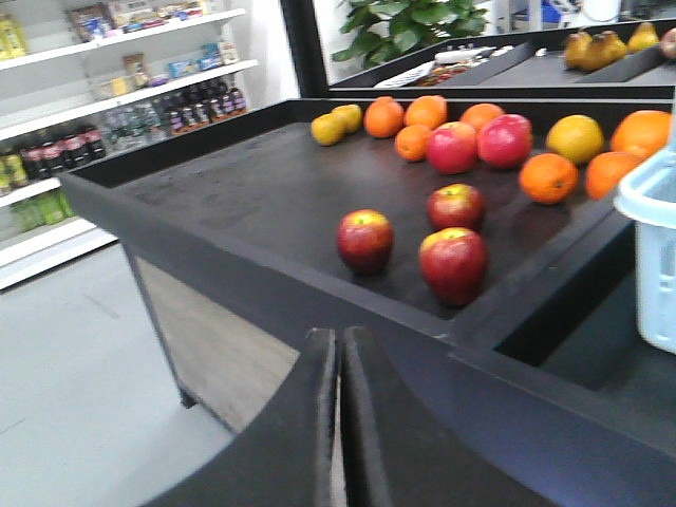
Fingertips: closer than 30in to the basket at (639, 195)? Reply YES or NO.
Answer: YES
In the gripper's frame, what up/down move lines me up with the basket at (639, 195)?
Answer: 1.8in down
